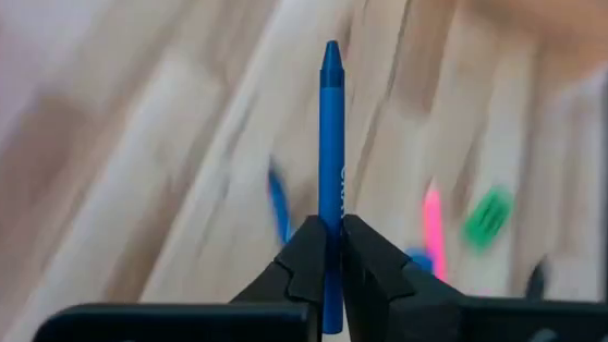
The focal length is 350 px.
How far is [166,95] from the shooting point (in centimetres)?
19.9

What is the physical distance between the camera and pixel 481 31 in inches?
11.82

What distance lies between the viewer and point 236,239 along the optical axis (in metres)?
0.193

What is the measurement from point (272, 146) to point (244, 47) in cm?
6.7

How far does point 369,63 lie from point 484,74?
0.107 meters

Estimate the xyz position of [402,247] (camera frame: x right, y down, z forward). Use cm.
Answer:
(6.3, 4.9, 22.5)

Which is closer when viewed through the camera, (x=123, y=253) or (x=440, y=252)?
(x=123, y=253)

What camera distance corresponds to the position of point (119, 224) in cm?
17.6

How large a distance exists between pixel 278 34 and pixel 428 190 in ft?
0.478

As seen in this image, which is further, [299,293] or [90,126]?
[90,126]

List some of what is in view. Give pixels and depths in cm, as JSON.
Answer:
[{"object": "blue crayon", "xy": [330, 170], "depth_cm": 10.2}]

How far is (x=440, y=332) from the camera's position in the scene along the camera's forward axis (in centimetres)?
4.4

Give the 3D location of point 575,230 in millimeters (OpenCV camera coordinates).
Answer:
(217, 48, 280)

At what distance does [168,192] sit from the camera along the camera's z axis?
187 millimetres

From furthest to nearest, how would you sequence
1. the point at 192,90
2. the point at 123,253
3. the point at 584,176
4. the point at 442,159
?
the point at 584,176 → the point at 442,159 → the point at 192,90 → the point at 123,253

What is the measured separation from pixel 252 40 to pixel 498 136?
20.1 centimetres

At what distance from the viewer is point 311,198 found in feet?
0.698

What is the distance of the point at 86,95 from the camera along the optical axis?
186mm
